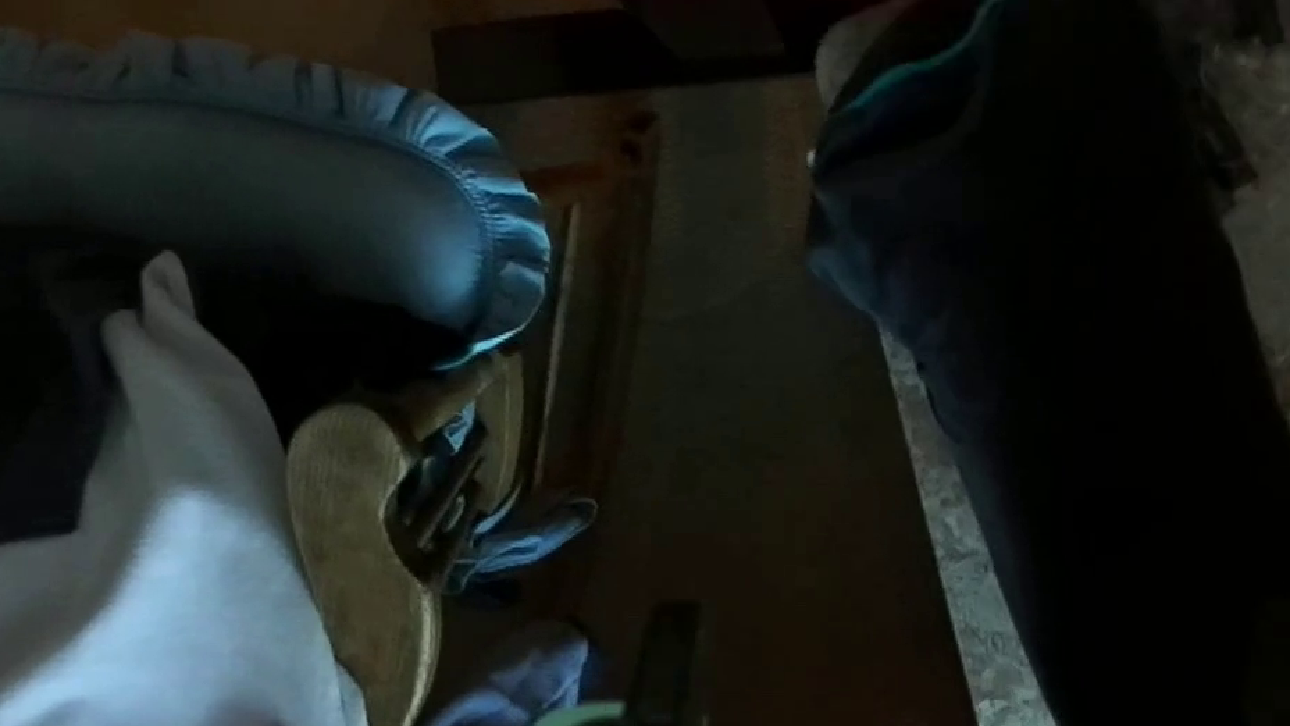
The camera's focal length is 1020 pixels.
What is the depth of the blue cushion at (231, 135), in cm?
70.3
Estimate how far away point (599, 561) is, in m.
1.247
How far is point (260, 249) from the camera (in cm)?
70.8
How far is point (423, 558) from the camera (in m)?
0.555
